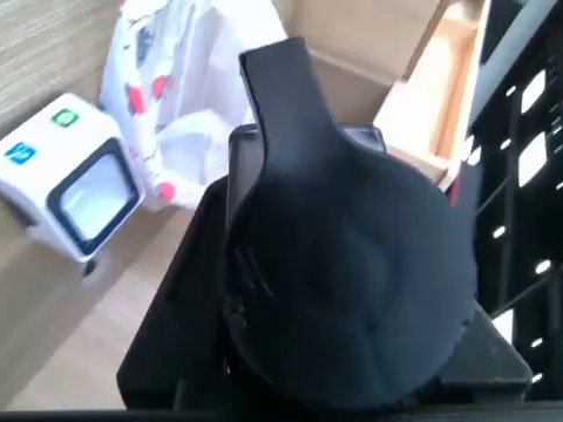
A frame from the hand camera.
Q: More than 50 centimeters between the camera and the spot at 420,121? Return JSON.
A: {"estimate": true}
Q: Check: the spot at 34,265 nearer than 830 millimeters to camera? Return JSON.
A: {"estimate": true}
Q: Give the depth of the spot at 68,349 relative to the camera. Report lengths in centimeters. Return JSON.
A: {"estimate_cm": 50.2}
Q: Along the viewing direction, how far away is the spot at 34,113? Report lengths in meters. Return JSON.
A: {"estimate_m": 0.303}
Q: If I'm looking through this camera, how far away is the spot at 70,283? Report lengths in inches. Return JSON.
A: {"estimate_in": 18.3}
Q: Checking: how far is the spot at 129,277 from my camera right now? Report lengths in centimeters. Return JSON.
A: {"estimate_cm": 57.6}
